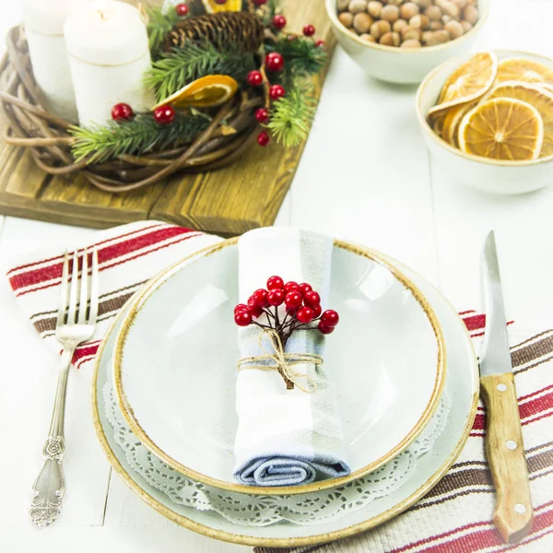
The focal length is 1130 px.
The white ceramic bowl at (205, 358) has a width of 21.2 cm.
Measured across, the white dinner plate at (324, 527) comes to 20.7 cm.
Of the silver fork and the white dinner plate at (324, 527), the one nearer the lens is the white dinner plate.
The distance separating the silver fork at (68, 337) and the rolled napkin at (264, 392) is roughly 17.0 cm.
